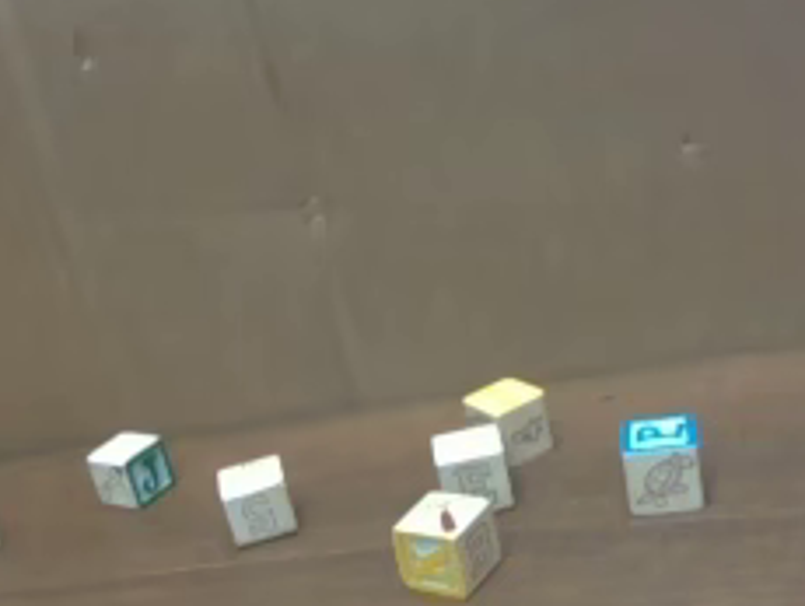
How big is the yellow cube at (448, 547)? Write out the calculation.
Actual size ≈ 4.1 cm
Opposite edges: (448, 495), (448, 597)
Apparent size = 597 - 495 = 102 px
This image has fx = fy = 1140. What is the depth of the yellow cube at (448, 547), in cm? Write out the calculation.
Depth = focal length * actual size / apparent size = 1140 * 4.1 / 102 = 45.8 cm
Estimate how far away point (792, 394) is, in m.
0.537
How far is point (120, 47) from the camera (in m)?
0.594
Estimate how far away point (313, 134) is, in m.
0.593
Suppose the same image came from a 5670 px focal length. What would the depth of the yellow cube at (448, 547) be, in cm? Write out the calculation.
Depth = focal length * actual size / apparent size = 5670 * 4.1 / 102 = 227.9 cm
